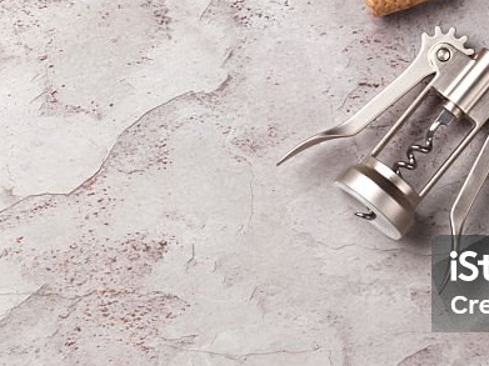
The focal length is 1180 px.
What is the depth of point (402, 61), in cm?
55.3
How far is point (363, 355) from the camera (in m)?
0.556
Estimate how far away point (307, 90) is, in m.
0.556
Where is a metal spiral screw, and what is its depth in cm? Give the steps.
Pixel: (414, 154)
Edge pixels: (363, 217), (448, 111)
Size in pixels = sqrt((448 - 363)^2 + (217 - 111)^2) = 136 px
True size: about 6.2 cm
Distance = focal length * true size / size in pixels = 1180 * 6.2 / 136 = 53.8 cm
